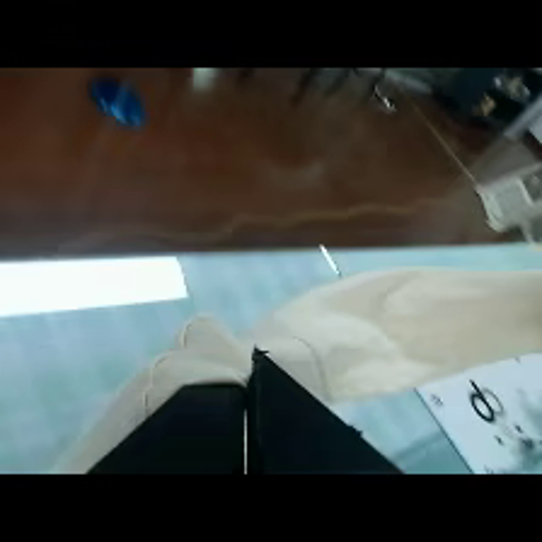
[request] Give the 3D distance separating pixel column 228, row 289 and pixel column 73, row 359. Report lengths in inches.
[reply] Approximately 12in
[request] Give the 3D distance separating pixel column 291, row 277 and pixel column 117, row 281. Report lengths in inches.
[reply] Approximately 14in
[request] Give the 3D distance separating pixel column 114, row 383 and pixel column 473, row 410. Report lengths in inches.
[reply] Approximately 29in
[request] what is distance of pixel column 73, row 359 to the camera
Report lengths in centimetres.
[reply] Approximately 67cm
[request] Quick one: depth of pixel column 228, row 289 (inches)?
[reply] Approximately 36in
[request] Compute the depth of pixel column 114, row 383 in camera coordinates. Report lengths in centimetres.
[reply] Approximately 69cm
